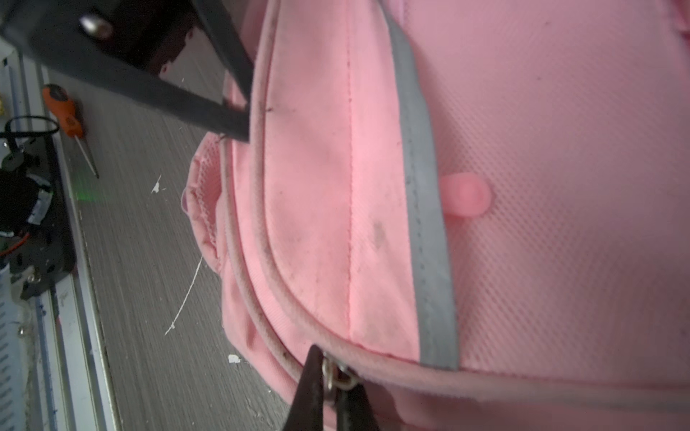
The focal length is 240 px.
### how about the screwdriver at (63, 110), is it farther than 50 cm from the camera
No

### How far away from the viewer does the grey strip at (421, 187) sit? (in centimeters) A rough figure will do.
Somewhere near 7 cm.

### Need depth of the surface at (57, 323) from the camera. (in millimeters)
Around 249 mm.

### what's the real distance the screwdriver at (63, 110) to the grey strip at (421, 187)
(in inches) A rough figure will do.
Straight line: 18 in.

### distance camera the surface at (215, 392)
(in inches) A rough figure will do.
That's 8 in.

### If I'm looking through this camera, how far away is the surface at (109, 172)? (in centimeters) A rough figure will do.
Around 28 cm.

